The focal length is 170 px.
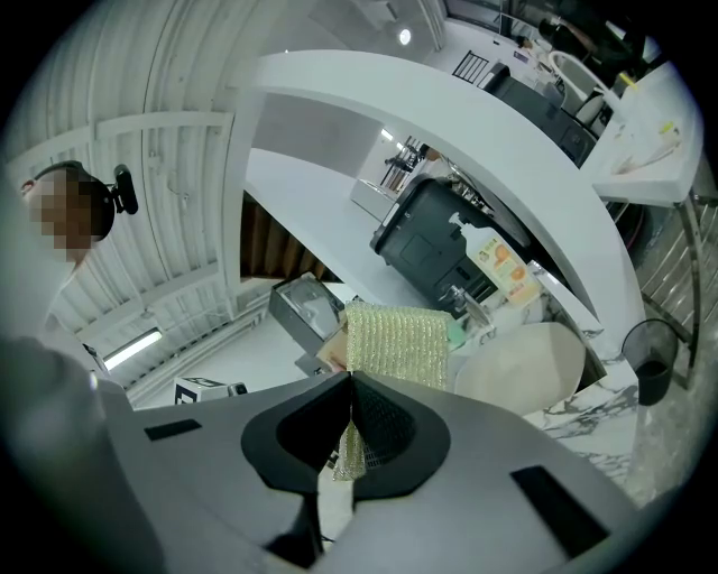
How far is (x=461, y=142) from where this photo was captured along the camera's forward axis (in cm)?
34.5

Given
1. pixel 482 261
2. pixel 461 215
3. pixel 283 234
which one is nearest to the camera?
pixel 482 261

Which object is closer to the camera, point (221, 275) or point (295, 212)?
point (295, 212)

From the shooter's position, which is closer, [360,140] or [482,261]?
[482,261]

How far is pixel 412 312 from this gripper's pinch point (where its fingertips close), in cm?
6.6

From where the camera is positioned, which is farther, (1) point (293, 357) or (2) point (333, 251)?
(1) point (293, 357)

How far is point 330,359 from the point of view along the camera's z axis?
3.754 feet

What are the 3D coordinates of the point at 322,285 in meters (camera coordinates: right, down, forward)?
(-0.420, -0.027, 2.095)

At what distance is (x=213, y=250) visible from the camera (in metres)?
1.711

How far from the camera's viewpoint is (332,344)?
1.033 metres

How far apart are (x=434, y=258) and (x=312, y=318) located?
4.351ft

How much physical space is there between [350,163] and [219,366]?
5.561m

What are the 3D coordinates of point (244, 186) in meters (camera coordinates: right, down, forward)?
(-1.046, -0.944, 1.279)

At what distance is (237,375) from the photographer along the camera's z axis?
7.653 ft

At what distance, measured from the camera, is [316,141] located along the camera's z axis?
3028 mm

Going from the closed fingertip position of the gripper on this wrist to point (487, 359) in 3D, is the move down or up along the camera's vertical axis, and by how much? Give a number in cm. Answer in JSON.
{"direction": "down", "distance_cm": 15.7}

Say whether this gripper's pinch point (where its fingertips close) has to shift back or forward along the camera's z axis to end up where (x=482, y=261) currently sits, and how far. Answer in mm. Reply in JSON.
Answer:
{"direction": "forward", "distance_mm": 270}

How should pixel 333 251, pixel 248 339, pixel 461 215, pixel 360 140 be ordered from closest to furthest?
pixel 461 215 < pixel 333 251 < pixel 248 339 < pixel 360 140

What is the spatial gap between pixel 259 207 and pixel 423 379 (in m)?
2.133

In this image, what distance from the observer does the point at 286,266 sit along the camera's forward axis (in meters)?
2.541

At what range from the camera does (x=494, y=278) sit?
0.379 meters

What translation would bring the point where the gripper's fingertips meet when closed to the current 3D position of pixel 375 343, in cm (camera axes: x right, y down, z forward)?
(2.1, -1.1, 1.6)

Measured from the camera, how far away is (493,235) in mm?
340

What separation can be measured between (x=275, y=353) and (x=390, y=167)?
5.897 meters

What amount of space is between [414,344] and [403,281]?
3.885ft

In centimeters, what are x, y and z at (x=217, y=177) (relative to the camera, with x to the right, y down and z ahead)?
(-116.0, -91.9, 103.1)

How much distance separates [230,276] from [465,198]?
8.242 feet
